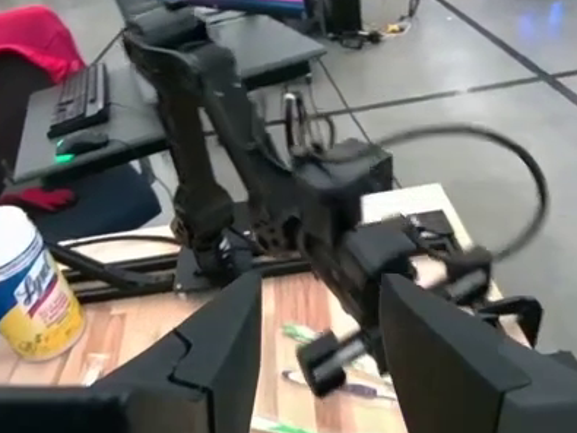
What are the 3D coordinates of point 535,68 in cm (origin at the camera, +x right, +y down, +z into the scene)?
(163.8, -98.6, 315.6)

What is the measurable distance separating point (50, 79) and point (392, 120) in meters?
1.98

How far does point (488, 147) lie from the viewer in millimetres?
2523

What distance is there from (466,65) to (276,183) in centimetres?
332.0

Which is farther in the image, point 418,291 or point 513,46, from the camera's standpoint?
point 513,46

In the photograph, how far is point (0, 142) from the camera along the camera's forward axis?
1.55 metres

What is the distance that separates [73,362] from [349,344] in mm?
480

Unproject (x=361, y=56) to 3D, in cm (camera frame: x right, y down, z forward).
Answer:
(57.9, -127.6, 377.0)

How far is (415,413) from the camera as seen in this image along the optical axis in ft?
0.28

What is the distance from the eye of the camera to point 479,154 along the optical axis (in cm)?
248.6

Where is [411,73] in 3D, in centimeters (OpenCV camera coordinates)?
(87.4, -101.9, 338.9)

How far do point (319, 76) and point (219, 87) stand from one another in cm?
328.6

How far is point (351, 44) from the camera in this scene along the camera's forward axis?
398.6 cm

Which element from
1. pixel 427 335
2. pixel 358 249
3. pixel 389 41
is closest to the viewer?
pixel 427 335

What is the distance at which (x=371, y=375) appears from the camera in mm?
590

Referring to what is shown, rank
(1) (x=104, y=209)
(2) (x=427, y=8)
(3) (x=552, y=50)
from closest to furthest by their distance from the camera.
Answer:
1. (1) (x=104, y=209)
2. (3) (x=552, y=50)
3. (2) (x=427, y=8)

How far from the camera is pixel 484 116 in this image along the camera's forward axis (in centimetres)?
278.9

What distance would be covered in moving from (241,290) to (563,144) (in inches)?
109.19

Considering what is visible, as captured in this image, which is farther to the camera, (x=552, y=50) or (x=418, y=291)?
(x=552, y=50)

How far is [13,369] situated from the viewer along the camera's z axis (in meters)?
0.68

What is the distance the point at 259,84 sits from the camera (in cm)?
113.9

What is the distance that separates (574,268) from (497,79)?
1.72 m
